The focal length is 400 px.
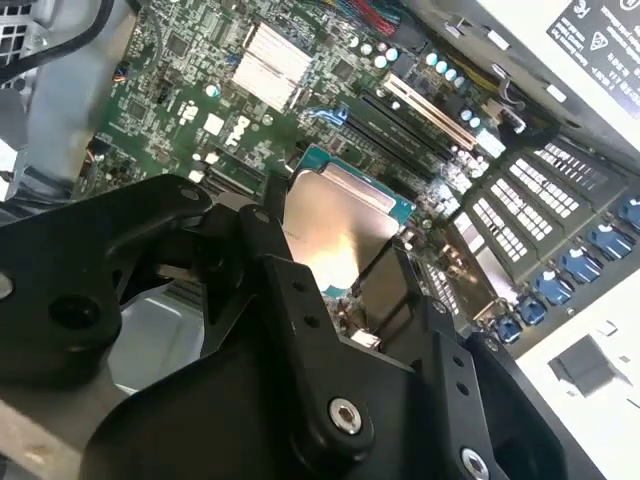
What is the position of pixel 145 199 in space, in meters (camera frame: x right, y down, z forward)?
(-0.041, -0.009, 0.093)

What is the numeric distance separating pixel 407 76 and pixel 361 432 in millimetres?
275

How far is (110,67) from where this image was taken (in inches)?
11.71

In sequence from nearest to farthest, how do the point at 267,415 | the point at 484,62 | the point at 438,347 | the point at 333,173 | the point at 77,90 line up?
the point at 267,415, the point at 438,347, the point at 333,173, the point at 484,62, the point at 77,90

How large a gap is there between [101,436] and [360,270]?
0.372ft

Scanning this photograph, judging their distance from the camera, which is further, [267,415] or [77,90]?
[77,90]

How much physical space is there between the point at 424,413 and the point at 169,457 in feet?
0.161

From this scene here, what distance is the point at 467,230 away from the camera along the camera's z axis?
1.064 ft

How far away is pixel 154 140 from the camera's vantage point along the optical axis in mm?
312

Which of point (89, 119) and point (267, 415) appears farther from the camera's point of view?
point (89, 119)

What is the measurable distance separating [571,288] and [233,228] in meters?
0.220

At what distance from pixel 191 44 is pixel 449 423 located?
0.952 feet

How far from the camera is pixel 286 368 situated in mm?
68

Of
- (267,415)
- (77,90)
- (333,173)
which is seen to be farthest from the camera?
(77,90)

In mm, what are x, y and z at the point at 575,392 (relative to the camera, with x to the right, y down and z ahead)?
(341, 204, 521)

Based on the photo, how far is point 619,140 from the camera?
0.593 feet

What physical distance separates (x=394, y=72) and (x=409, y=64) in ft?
0.038

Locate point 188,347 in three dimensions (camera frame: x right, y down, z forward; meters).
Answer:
(-0.124, 0.103, 0.374)

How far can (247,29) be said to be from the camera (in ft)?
0.886

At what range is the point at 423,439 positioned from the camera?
0.073m

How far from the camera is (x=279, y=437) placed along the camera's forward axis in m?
0.063

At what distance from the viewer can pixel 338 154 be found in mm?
319
